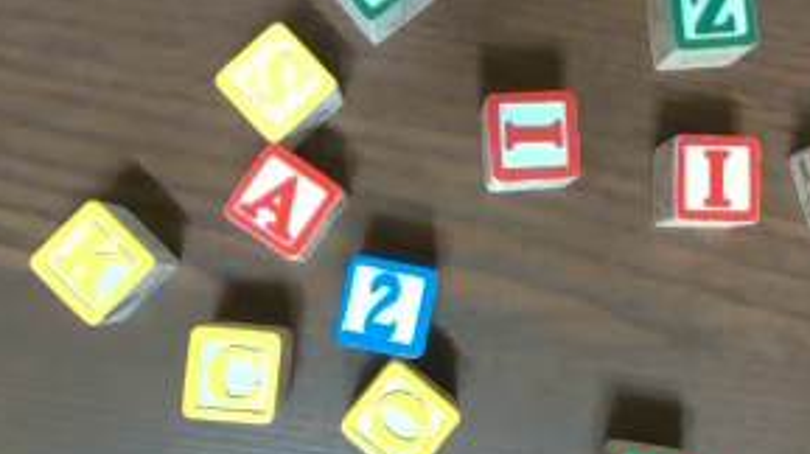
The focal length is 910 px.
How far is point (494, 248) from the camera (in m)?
0.34
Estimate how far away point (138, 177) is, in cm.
32.9
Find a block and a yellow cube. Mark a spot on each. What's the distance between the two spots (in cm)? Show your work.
Block: at (105, 262), depth ≈ 29.6 cm
Yellow cube: at (399, 424), depth ≈ 30.2 cm
Offset across the image ≈ 11.0 cm
Depth offset = 30.2 - 29.6 = 0.6 cm
Straight-line distance = √(offset across the image² + depth offset²) = √(11.0² + 0.6²) = 11.0 cm
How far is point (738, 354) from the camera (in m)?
0.34
